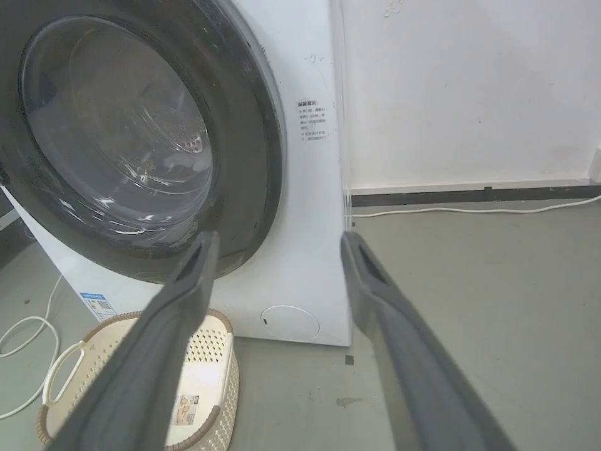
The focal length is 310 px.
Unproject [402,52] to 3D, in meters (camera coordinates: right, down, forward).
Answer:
(0.251, -0.429, 0.777)

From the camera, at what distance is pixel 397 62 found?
2.595 ft

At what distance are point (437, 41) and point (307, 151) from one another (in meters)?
0.607

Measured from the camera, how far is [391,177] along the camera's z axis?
97.4 cm

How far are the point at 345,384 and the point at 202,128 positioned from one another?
1.682 ft

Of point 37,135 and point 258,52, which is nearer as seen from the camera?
point 258,52

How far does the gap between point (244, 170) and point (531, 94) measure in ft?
2.659

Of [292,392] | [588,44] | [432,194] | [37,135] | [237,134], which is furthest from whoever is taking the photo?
[432,194]

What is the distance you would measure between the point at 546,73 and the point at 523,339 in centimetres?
62.0

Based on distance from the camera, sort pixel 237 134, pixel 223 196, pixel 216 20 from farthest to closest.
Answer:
pixel 223 196, pixel 237 134, pixel 216 20

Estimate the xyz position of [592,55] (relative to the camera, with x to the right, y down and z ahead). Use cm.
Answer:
(67.5, -39.3, 72.8)

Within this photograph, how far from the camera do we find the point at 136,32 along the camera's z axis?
1.014 ft

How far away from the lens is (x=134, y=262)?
19.49 inches

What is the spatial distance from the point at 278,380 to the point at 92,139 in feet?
1.799

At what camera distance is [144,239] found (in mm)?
478

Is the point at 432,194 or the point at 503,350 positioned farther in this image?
the point at 432,194

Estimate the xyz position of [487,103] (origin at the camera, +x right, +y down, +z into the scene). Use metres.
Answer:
(0.474, -0.311, 0.814)

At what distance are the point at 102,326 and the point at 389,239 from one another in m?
0.738

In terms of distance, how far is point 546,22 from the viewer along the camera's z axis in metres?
0.705

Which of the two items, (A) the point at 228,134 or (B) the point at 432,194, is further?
(B) the point at 432,194

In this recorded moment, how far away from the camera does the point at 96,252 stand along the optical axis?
499 millimetres

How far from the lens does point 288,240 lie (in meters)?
0.465

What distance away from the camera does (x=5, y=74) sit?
0.363 metres
